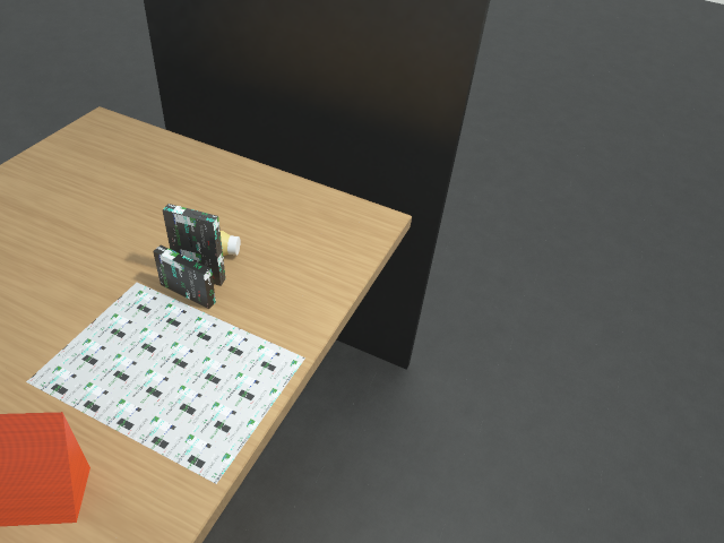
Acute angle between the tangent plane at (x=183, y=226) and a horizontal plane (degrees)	90 degrees
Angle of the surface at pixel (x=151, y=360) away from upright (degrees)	90 degrees
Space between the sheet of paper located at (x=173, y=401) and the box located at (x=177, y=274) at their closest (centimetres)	0.8 cm
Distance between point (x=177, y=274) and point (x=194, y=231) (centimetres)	7.0 cm
